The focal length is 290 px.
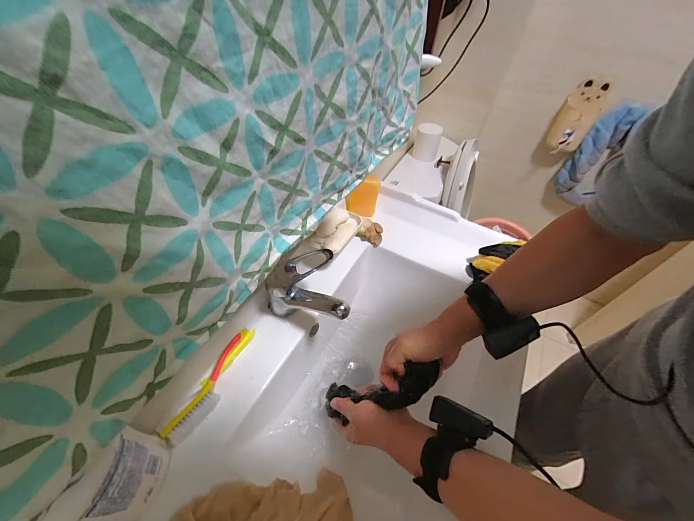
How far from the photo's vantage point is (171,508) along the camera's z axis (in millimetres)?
361

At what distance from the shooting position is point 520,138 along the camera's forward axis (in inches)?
49.99

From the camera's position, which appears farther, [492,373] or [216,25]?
[492,373]

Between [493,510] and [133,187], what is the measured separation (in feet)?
1.236

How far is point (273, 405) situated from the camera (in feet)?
1.751

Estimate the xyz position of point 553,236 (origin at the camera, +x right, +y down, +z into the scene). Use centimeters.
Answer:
(27.5, -3.1, 39.3)

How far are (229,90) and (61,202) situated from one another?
0.292 ft

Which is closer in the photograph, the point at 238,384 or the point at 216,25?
the point at 216,25

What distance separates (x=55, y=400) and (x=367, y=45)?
279 mm

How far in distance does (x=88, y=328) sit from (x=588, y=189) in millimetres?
1594

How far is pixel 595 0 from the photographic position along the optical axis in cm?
102.2

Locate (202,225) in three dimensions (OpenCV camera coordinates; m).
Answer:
(-0.080, -0.019, 0.164)

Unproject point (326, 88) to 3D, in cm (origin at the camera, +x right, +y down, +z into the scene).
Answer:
(-1.5, -12.3, 21.1)

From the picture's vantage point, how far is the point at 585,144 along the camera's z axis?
1.112 meters

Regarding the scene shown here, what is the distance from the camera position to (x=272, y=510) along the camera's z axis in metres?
0.354

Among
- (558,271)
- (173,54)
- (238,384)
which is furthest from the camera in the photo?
(238,384)

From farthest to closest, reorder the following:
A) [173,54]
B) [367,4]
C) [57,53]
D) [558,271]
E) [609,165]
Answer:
[558,271] > [609,165] > [367,4] > [173,54] > [57,53]

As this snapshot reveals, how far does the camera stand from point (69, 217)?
107 millimetres

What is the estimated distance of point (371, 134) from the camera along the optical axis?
294mm

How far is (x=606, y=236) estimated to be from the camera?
0.357 metres

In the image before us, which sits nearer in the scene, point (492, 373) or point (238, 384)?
point (238, 384)

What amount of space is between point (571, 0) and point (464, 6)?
2.394ft

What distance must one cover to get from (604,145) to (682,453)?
117.5 centimetres
